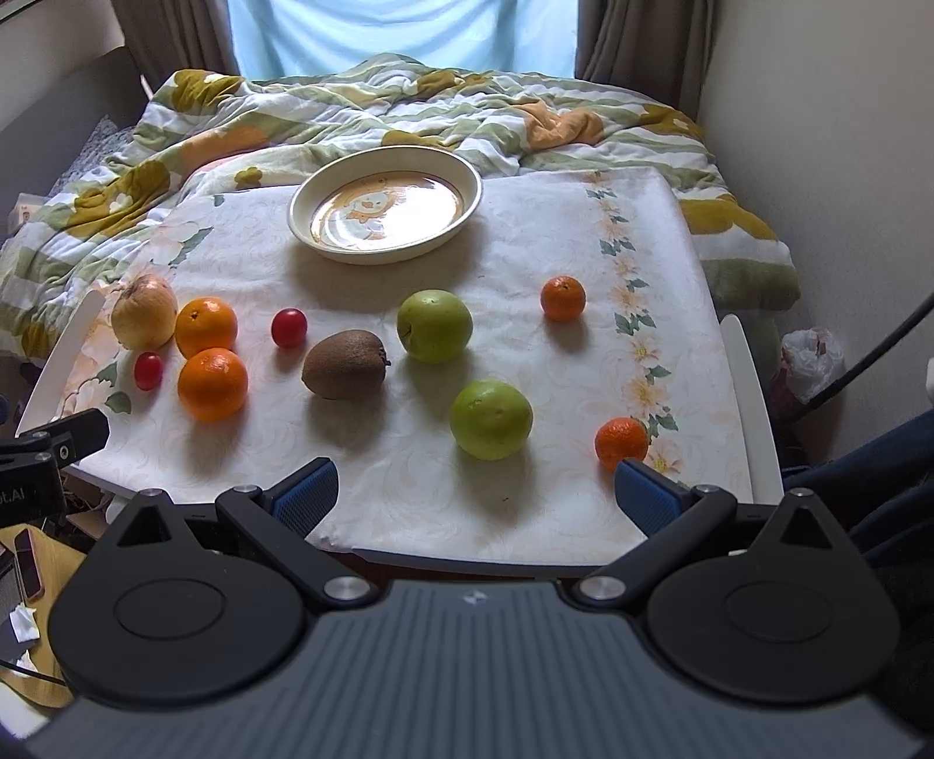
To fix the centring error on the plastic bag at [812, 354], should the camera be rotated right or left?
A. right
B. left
A
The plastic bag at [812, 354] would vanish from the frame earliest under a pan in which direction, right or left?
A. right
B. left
B
